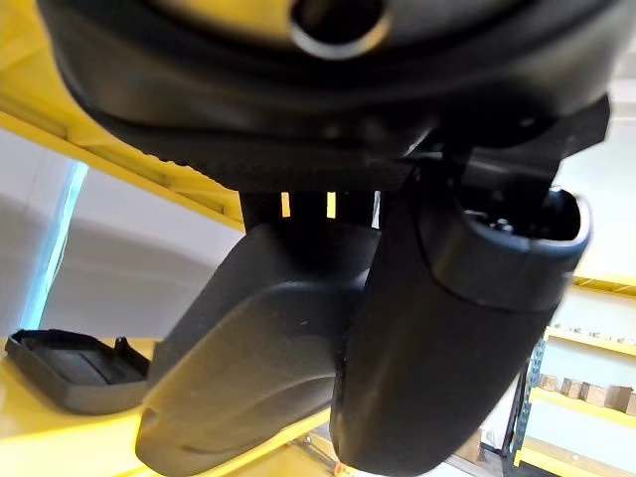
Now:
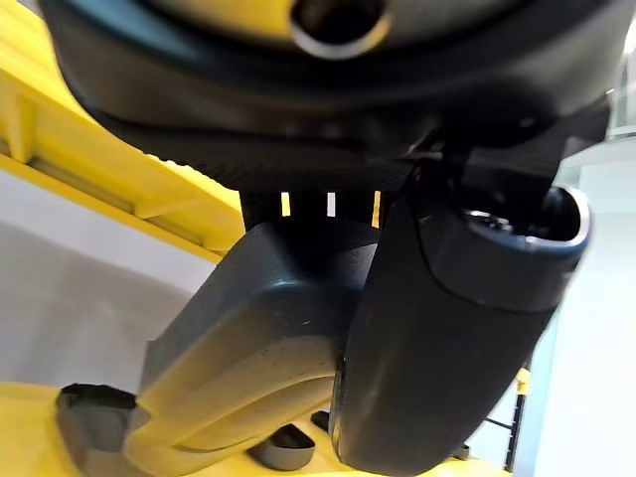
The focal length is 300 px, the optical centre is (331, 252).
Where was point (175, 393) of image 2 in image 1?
moved
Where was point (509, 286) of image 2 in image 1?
on the gripper
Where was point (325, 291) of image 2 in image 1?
moved
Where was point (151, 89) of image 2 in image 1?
on the gripper
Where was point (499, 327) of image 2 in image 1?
on the gripper
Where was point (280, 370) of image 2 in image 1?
moved
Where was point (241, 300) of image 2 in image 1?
on the gripper
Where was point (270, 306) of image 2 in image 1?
moved
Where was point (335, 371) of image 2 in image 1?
on the gripper
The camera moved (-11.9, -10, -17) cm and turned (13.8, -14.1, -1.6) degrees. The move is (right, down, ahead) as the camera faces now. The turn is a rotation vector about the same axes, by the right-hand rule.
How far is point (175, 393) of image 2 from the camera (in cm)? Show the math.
Match in image 1: it moved, so can't triangulate
Estimated depth ≈ 11.6 cm
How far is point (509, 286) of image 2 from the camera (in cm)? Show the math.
Match in image 1: it moves with the camera, so can't triangulate
Estimated depth ≈ 5.7 cm
